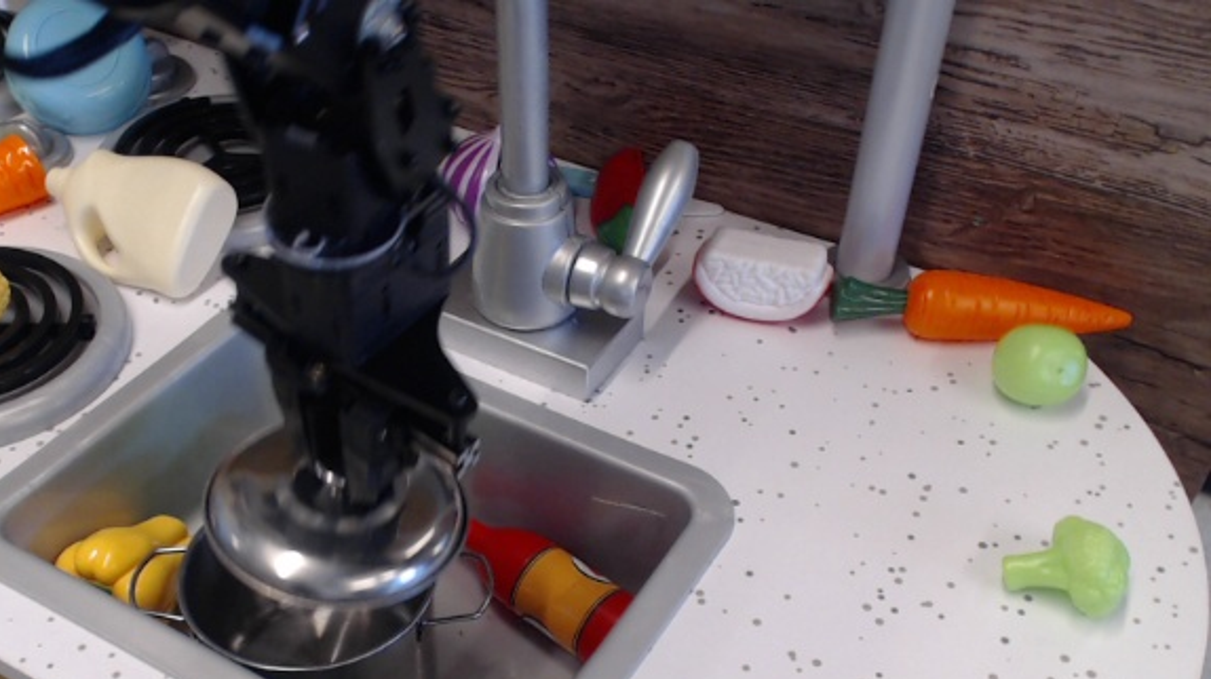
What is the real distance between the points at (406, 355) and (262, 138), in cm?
8.1
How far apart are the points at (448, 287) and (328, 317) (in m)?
0.046
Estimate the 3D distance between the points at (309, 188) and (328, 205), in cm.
0.7
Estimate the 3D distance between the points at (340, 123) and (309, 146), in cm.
1.1
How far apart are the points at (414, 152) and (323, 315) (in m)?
0.061
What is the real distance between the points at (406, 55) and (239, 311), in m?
0.137
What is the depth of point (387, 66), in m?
0.307
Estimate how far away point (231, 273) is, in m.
0.409
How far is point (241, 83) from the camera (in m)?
0.327
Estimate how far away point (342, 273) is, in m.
0.352
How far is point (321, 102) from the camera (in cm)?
33.7
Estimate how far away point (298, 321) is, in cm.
39.0
